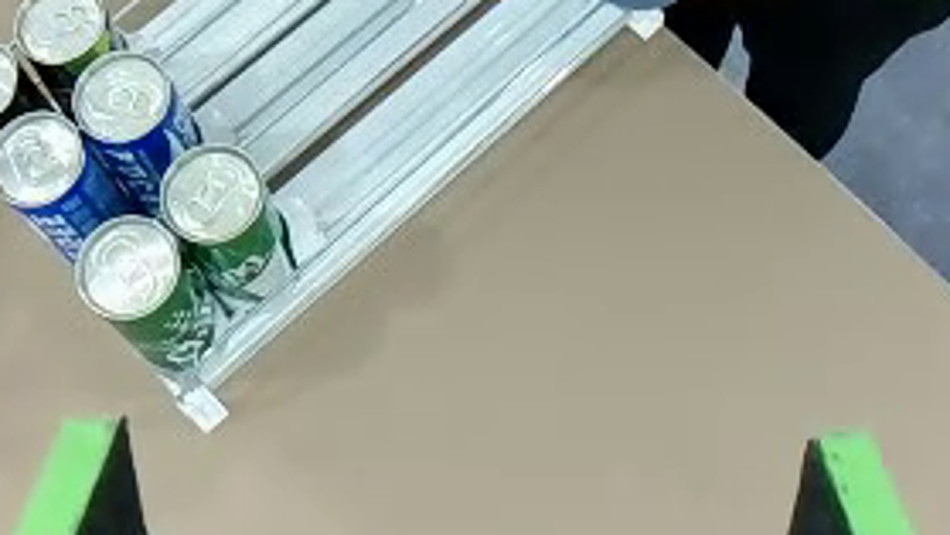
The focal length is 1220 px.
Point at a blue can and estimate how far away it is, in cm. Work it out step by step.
Location: (42, 168)
Edge pixels: (23, 213), (86, 150)
Apparent size = √((86 − 23)² + (213 − 150)²) = 89 px
Physical size ≈ 4.5 cm
Distance = focal length × physical size / apparent size = 1220 × 4.5 / 89 = 61.7 cm
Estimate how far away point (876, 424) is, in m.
0.665
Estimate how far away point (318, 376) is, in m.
0.689
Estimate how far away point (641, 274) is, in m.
0.707
